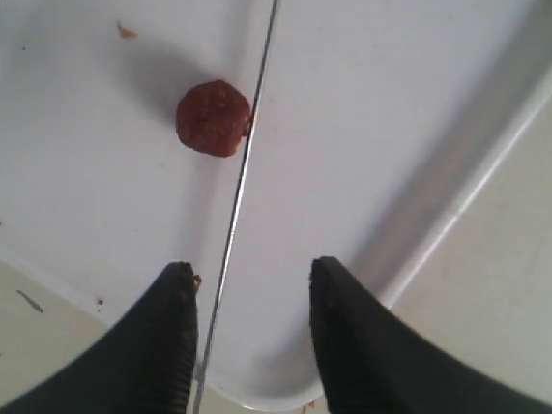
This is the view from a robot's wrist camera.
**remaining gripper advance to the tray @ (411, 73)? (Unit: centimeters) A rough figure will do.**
around 7 centimeters

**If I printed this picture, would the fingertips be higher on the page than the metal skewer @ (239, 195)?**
no

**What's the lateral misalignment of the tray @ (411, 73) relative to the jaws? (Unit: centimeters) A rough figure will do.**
right 6 centimeters

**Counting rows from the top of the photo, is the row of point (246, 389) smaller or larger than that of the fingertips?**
larger

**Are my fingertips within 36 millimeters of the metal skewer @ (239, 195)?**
no

